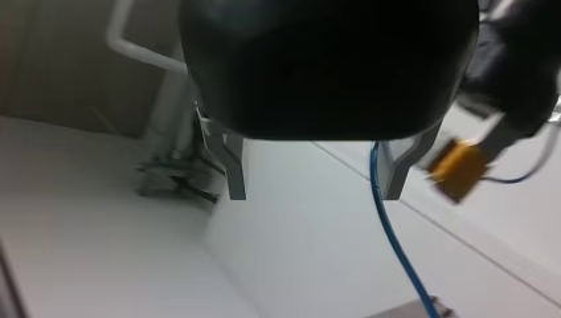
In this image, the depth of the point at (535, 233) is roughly 121 centimetres.
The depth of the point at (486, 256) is 106 centimetres.
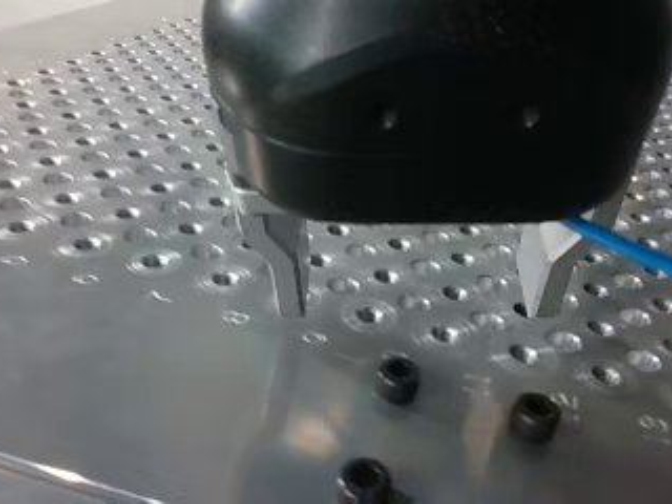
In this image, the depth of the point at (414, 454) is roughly 12 centimetres.
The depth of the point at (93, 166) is 22 centimetres.
